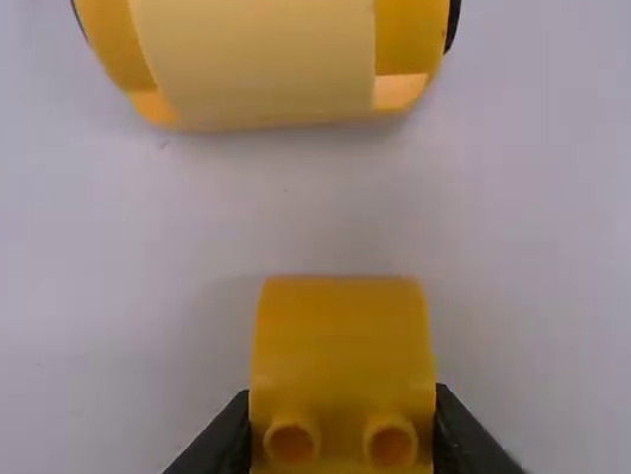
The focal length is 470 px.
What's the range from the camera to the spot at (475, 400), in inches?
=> about 4.0 in
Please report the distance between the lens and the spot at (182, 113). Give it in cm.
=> about 8.1 cm
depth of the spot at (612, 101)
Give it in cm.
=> about 9.4 cm
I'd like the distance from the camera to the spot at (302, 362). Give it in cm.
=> about 7.9 cm
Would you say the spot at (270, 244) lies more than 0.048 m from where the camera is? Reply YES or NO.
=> YES
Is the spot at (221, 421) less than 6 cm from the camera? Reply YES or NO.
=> NO
